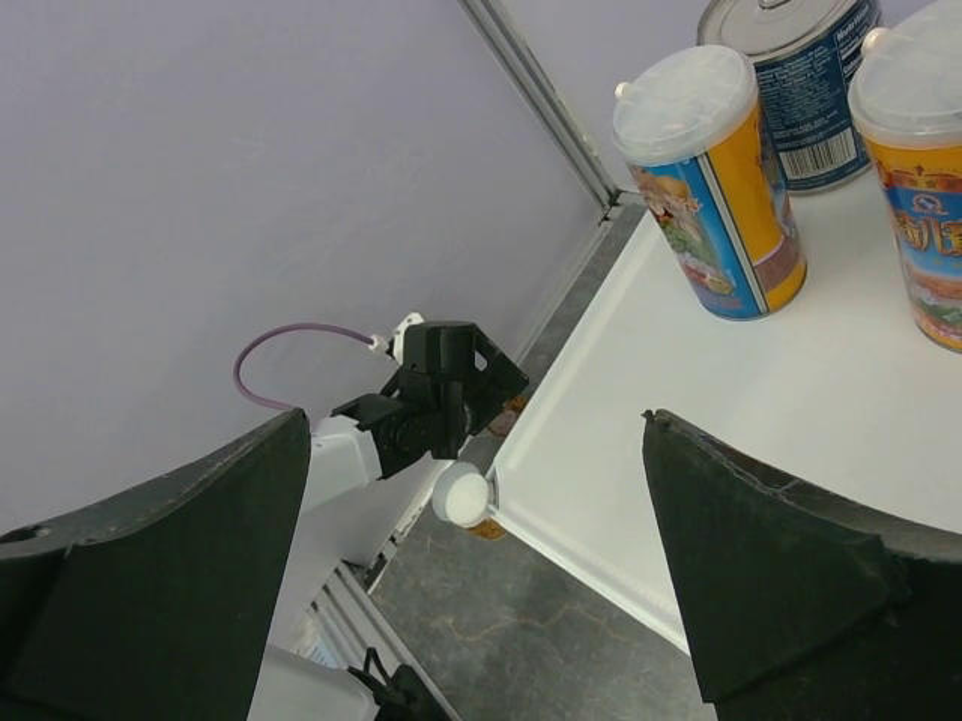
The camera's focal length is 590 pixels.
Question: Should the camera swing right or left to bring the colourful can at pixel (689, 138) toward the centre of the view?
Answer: Right

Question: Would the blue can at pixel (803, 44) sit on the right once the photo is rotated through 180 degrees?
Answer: No

